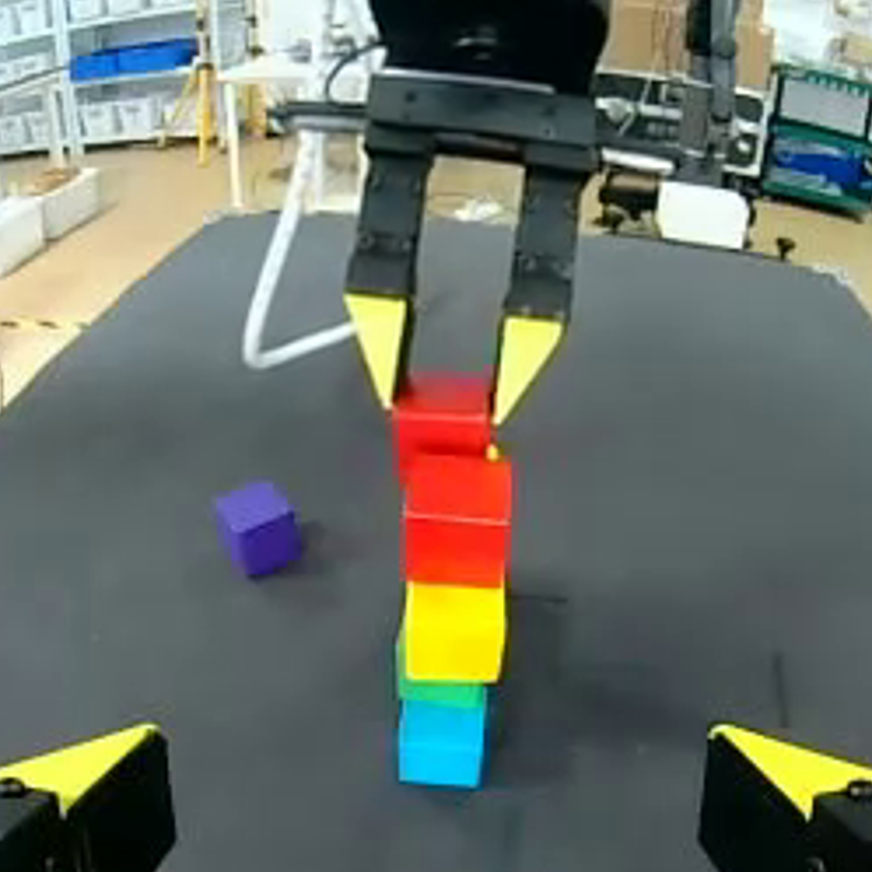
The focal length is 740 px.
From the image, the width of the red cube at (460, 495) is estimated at 3.0 centimetres.
